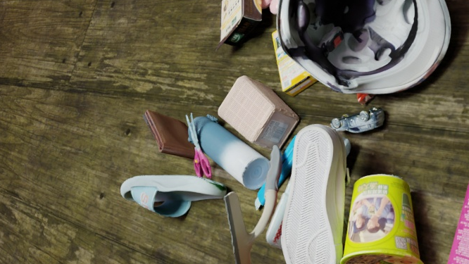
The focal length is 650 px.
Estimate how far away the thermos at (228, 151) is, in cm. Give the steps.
Edge pixels: (187, 118), (265, 180)
Actual size across the line of sight ≈ 18.7 cm
Size in the image = √((265 - 187)² + (180 - 118)²) = 100 px
Distance = focal length · actual size / size in the image = 650 · 18.7 / 100 = 121.5 cm
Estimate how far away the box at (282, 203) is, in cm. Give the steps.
Edge pixels: (345, 137), (267, 243)
Actual size across the line of sight ≈ 21.0 cm
Size in the image = √((345 - 267)² + (243 - 137)²) = 132 px
Distance = focal length · actual size / size in the image = 650 · 21.0 / 132 = 103.4 cm
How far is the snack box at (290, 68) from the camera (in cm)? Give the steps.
Edge pixels: (271, 32), (313, 84)
Actual size across the line of sight ≈ 12.1 cm
Size in the image = √((313 - 271)² + (84 - 32)²) = 67 px
Distance = focal length · actual size / size in the image = 650 · 12.1 / 67 = 117.4 cm
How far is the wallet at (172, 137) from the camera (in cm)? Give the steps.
Edge pixels: (144, 111), (193, 157)
Actual size across the line of sight ≈ 13.6 cm
Size in the image = √((193 - 144)² + (157 - 111)²) = 67 px
Distance = focal length · actual size / size in the image = 650 · 13.6 / 67 = 131.9 cm
